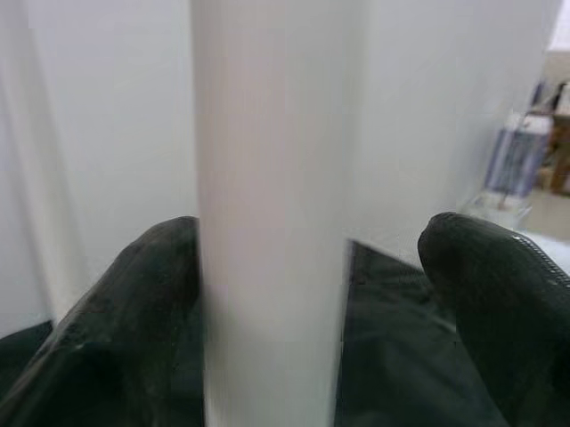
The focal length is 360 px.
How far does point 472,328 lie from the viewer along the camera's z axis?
7.5cm

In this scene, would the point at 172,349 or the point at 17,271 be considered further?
the point at 17,271

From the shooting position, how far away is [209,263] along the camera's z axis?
82mm

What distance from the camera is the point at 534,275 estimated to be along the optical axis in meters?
0.064

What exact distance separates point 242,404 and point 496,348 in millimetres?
57

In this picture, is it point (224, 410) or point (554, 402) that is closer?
point (554, 402)

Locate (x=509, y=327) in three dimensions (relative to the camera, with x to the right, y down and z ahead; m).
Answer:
(0.040, 0.021, 0.065)

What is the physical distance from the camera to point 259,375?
0.275ft

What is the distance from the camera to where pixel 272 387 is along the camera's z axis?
8.3 centimetres

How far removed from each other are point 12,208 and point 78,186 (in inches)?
2.49

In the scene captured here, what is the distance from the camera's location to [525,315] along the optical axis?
2.43 inches

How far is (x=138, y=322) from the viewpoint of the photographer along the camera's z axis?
0.200ft

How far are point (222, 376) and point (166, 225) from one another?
0.040m

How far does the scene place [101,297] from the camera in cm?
6.1

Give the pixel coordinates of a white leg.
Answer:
[272, 213]

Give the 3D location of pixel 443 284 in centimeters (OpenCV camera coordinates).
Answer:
(3.8, 1.8, 8.8)

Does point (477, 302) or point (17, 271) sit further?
point (17, 271)
